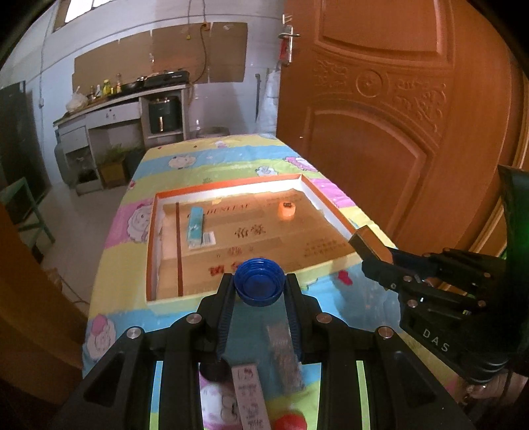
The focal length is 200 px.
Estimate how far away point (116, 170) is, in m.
1.326
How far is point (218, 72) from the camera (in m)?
1.467
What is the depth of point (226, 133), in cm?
156.9
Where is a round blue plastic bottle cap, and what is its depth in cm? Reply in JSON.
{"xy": [259, 281], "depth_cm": 11.5}
